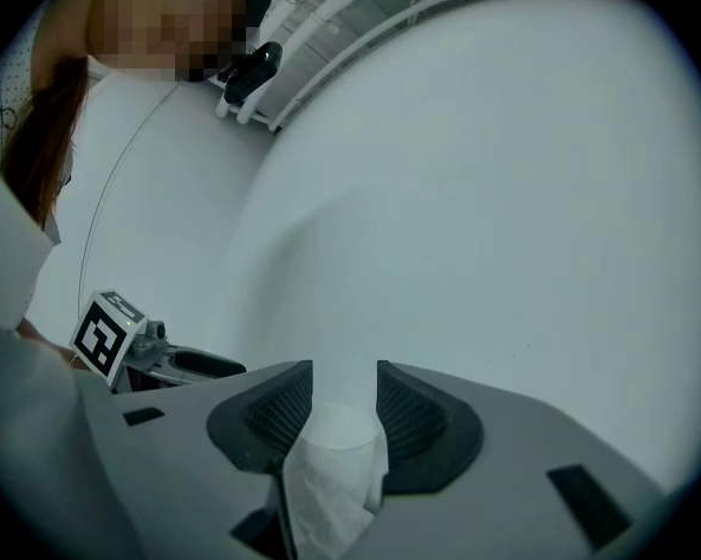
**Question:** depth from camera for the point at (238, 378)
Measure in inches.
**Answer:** 2.8 in

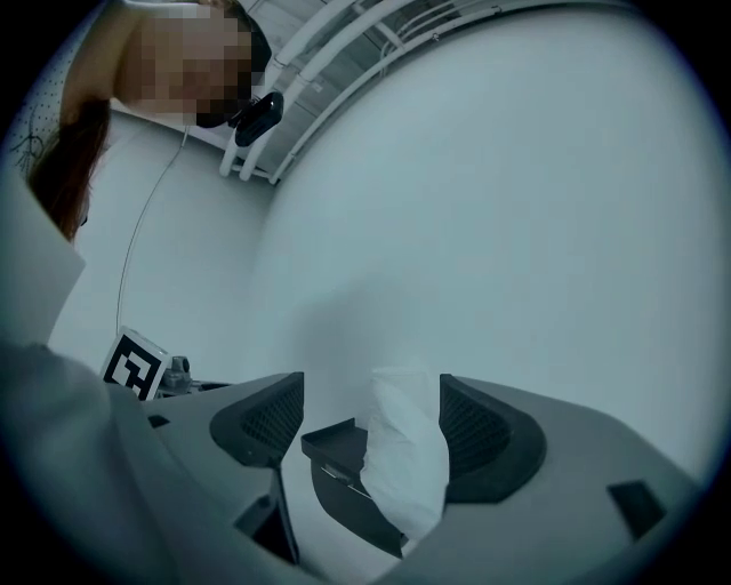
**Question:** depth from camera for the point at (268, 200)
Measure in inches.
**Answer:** 50.0 in

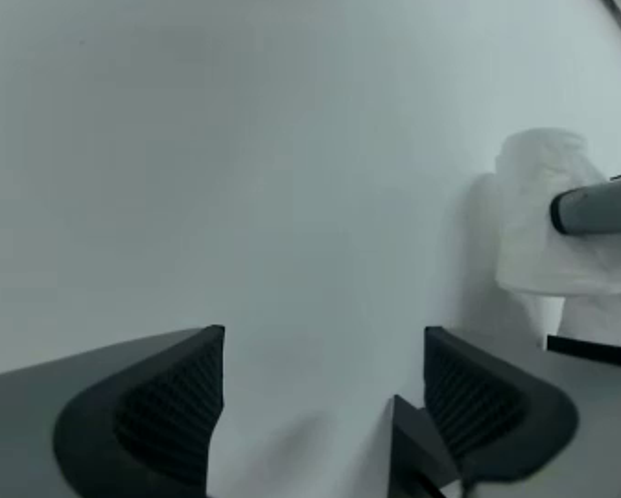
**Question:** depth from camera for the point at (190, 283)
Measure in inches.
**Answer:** 4.7 in

